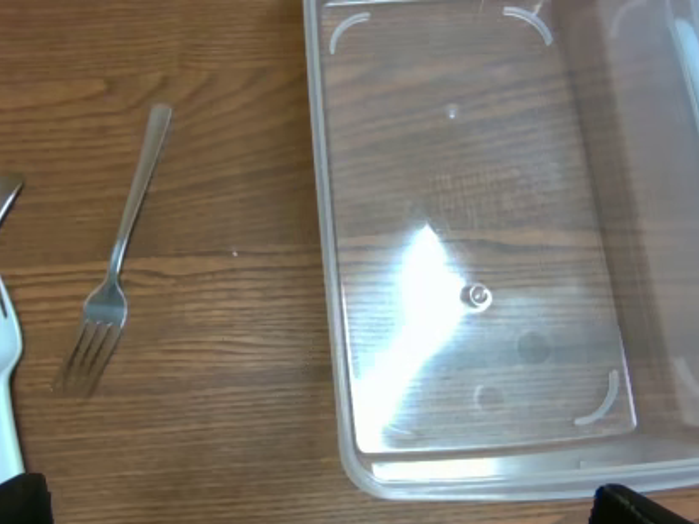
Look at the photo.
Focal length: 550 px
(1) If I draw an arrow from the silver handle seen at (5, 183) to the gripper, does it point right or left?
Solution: Right
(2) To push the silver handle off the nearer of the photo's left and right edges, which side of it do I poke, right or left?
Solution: Right
